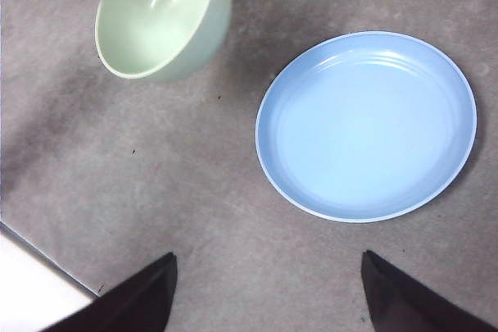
Prompt: Along the direction of approach, how far does the plate at column 366, row 127 lie ahead of the tips?
[1] 35.2 centimeters [2] 18.0 centimeters [3] 25.2 centimeters
Response: [3]

Prompt: Please give the three-axis offset from the jaws to the bowl at column 160, row 29.
[1] 10.6 centimeters left / 7.4 centimeters up / 28.3 centimeters forward [2] 10.6 centimeters right / 7.4 centimeters down / 28.3 centimeters forward [3] 10.6 centimeters right / 7.4 centimeters up / 28.3 centimeters forward [4] 10.6 centimeters left / 7.4 centimeters down / 28.3 centimeters forward
Response: [1]

Prompt: how much do we shift the wrist sideways to center the fingers on the plate at column 366, row 127
[1] 9.6 centimeters left [2] 9.6 centimeters right
Response: [2]

